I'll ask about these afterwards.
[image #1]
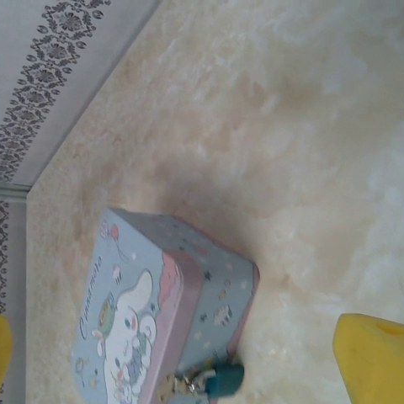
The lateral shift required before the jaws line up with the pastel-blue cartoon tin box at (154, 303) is 11 mm left.
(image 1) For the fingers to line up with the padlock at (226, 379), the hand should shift 40 mm right.
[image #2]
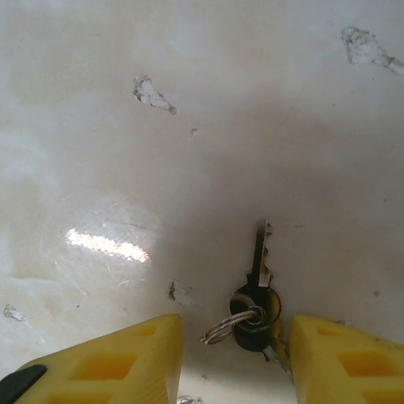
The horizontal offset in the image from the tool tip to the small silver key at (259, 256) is 6 mm right.
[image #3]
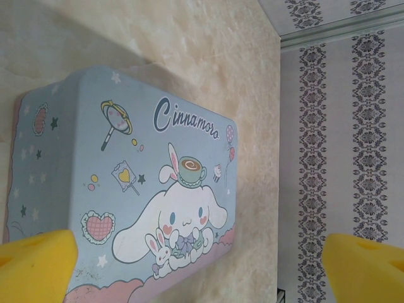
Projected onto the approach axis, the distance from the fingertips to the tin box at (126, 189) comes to 42 mm.
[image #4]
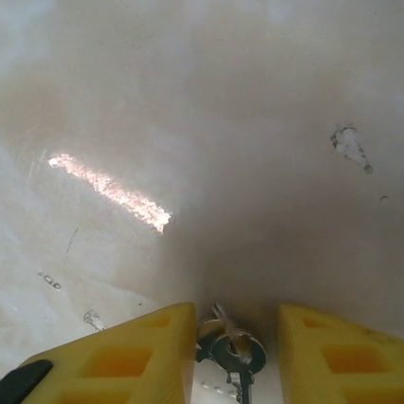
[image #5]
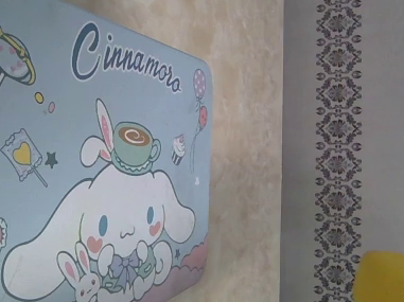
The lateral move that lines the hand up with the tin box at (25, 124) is 40 mm left.
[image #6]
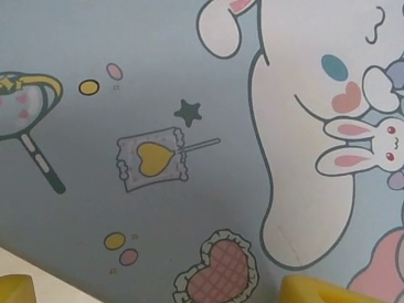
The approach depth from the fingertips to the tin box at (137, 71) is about 15 mm.
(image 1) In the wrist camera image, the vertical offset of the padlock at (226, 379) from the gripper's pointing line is 145 mm down.
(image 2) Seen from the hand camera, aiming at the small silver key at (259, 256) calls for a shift up.
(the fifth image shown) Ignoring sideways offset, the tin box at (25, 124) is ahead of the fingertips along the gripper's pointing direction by 50 mm.
